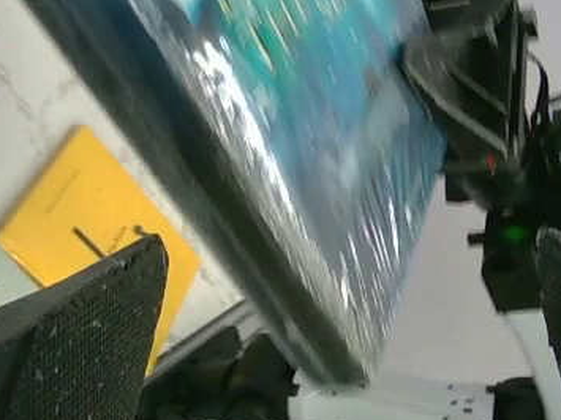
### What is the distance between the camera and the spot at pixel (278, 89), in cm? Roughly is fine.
17 centimeters

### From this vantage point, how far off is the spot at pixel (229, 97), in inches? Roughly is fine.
6 inches

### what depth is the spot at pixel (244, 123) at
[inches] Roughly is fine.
6 inches

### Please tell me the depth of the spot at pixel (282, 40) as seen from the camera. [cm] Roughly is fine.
18 centimeters

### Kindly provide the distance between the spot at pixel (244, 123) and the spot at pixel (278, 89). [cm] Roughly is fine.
2 centimeters

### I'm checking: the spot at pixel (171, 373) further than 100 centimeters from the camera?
no

